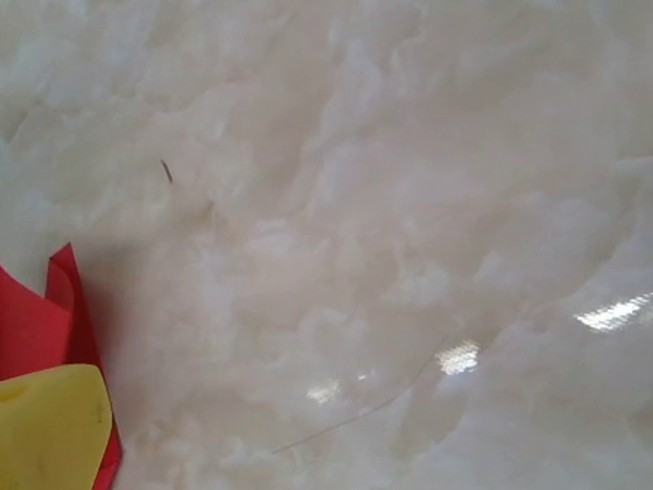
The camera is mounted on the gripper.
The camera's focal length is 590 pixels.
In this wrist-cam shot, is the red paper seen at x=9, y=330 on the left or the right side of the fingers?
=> Left
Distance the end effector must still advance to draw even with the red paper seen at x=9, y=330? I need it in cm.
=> 11.0 centimeters
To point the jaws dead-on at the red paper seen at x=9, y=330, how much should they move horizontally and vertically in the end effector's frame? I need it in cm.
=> Left: 15.1 centimeters, down: 8.3 centimeters
